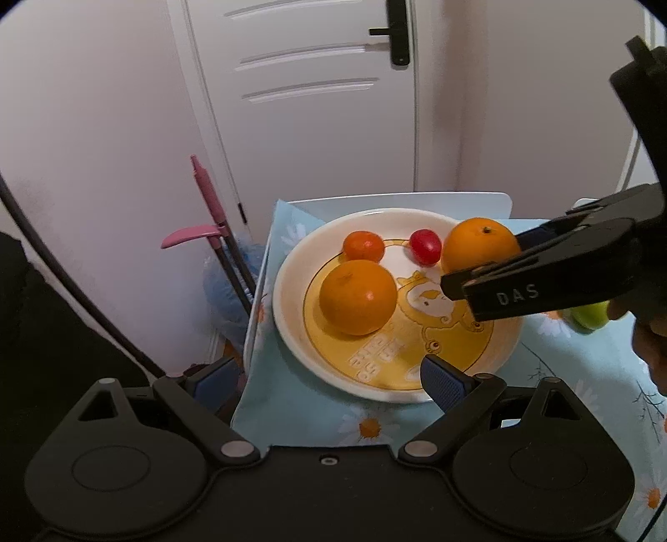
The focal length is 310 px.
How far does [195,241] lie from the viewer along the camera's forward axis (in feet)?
3.417

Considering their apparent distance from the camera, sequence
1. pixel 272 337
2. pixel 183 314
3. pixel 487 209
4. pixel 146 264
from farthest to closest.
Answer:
pixel 183 314 > pixel 146 264 > pixel 487 209 > pixel 272 337

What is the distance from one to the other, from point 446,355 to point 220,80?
3.846ft

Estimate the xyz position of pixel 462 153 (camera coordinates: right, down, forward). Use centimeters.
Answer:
(54.0, -55.1, 110.0)

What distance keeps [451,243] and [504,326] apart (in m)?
0.080

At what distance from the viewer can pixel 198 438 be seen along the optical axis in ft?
0.203

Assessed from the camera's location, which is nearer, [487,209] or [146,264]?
[487,209]

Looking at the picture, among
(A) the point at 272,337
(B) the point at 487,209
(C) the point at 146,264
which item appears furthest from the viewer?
(C) the point at 146,264

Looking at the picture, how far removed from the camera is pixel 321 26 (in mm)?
777

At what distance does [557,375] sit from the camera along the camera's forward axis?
0.197m

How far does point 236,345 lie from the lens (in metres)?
1.019

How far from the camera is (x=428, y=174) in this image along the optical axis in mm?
1208

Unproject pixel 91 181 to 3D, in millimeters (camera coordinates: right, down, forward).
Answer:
(-531, -238, 510)

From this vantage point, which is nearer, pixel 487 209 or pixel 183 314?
pixel 487 209

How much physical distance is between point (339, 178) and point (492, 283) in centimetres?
120.6

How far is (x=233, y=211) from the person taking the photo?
1.332 metres

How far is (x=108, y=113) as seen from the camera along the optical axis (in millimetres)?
524

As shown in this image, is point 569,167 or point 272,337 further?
point 569,167

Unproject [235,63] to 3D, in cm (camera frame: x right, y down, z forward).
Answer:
(-33.8, -80.9, 86.4)

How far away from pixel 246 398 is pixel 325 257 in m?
0.154

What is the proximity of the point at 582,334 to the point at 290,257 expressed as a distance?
0.930 feet

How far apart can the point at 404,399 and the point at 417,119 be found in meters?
1.150

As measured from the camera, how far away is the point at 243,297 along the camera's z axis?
59.0 cm
